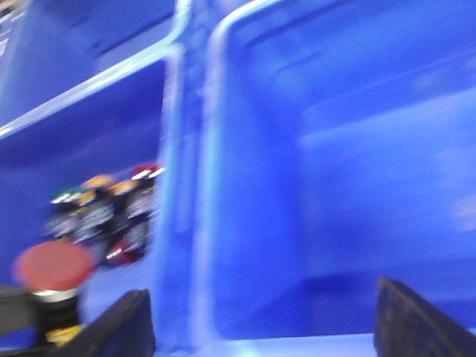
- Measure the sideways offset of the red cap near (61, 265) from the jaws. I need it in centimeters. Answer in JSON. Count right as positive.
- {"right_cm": -11.1}
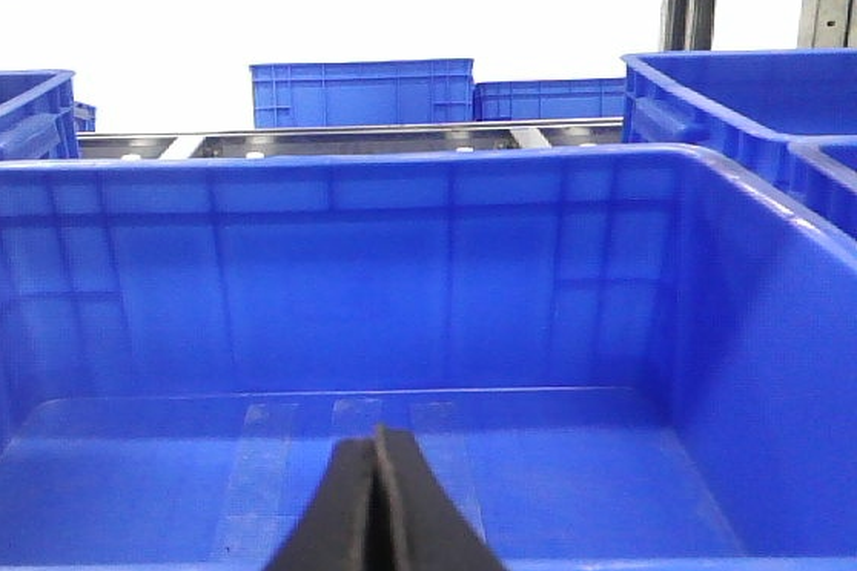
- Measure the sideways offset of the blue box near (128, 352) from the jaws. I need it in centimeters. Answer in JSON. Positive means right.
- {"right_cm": -14.7}
